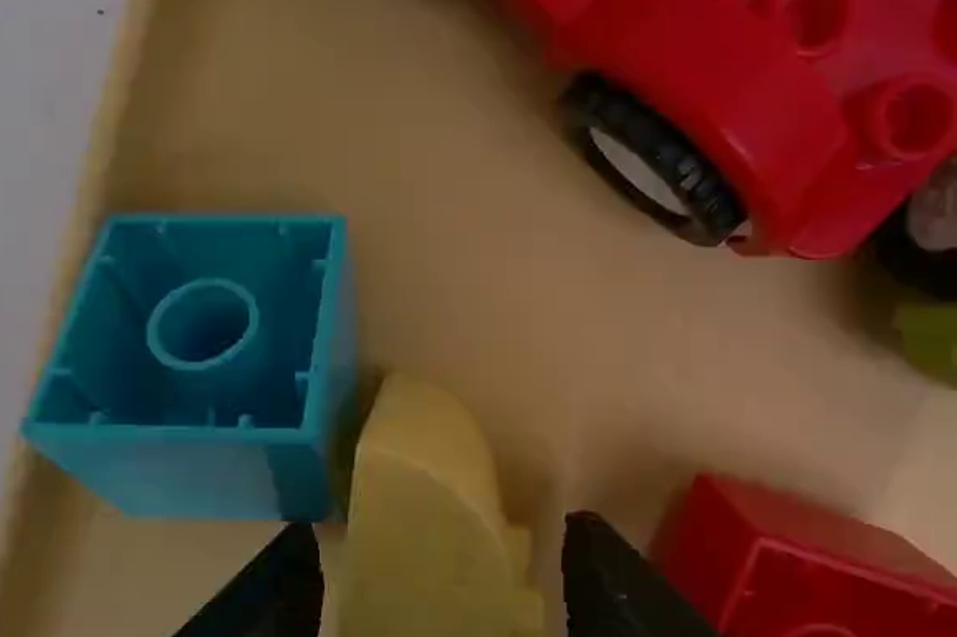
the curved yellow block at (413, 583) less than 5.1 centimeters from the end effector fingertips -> yep
